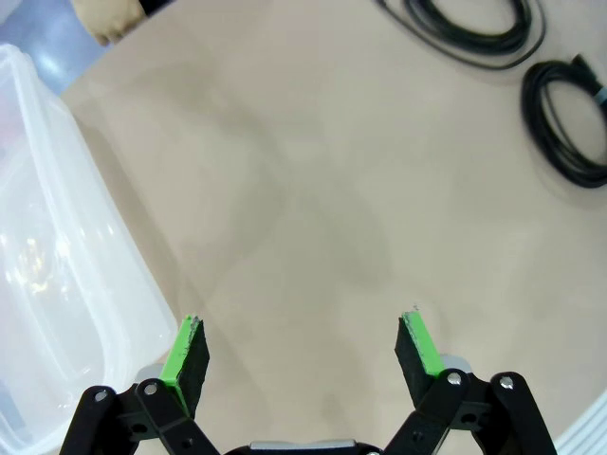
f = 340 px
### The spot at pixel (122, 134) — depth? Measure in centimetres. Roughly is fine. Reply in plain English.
The distance between the lens and the spot at pixel (122, 134) is 29 centimetres.

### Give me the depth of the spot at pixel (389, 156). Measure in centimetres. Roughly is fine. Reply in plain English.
The distance from the camera to the spot at pixel (389, 156) is 26 centimetres.

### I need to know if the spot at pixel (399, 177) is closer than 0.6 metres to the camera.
Yes.

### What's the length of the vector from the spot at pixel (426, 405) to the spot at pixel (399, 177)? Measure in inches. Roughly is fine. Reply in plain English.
The spot at pixel (426, 405) and the spot at pixel (399, 177) sit about 8 inches from each other.

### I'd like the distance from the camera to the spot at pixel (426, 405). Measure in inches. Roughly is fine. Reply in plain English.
The spot at pixel (426, 405) sits 3 inches from the camera.

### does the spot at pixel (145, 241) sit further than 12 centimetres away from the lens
Yes.

